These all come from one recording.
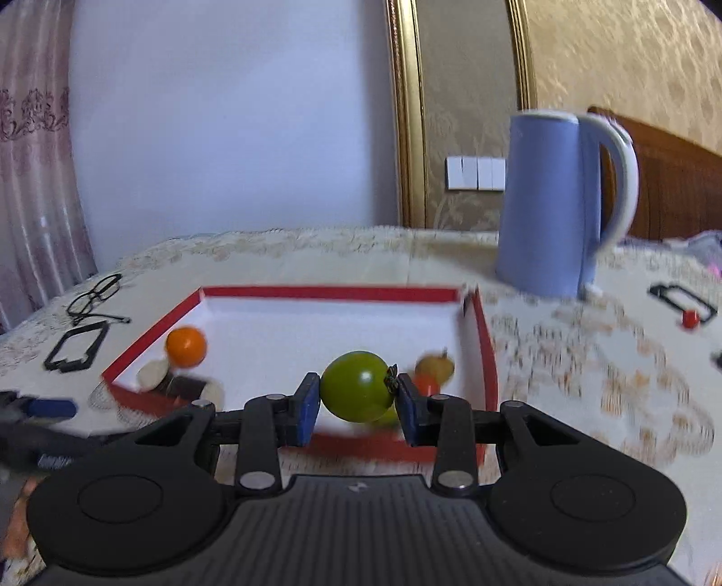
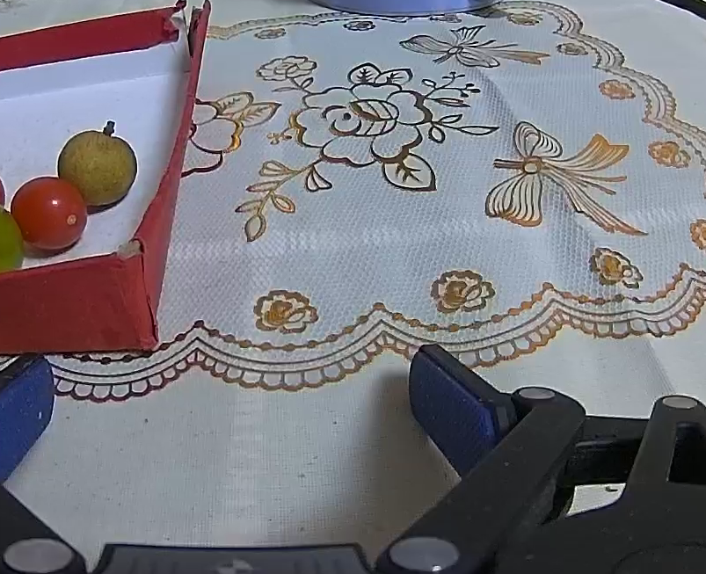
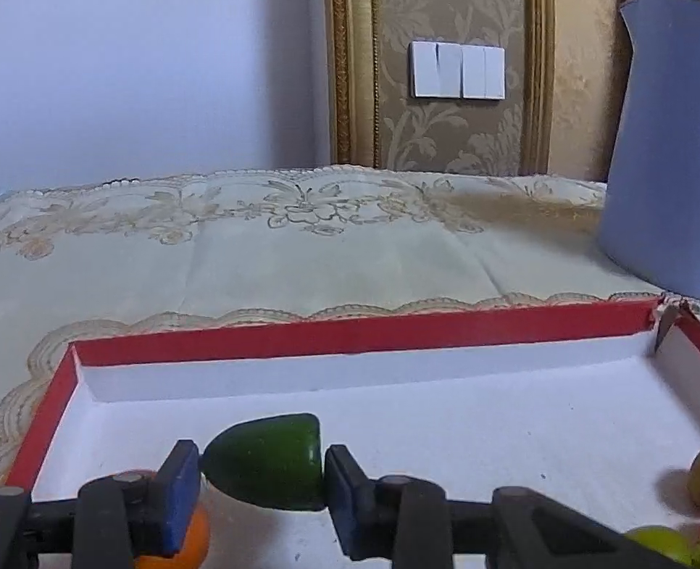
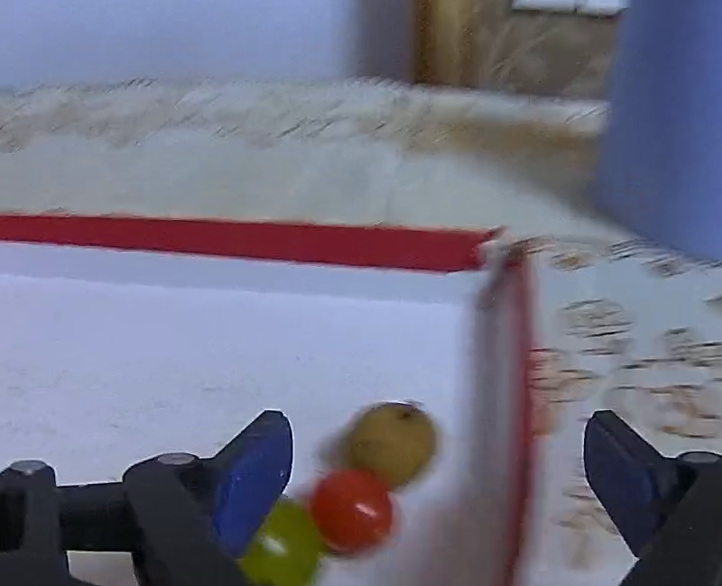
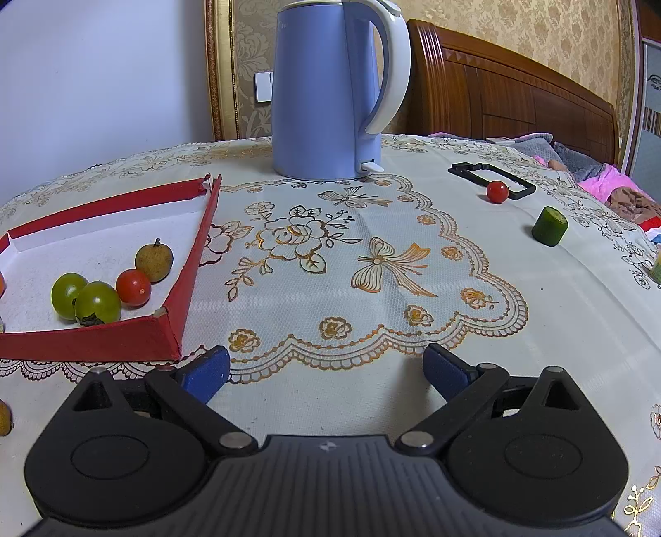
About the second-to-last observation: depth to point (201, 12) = 88.5 cm
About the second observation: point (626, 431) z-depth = 9.5 cm
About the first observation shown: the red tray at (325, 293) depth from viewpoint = 35.2 cm
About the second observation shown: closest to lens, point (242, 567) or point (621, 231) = point (242, 567)
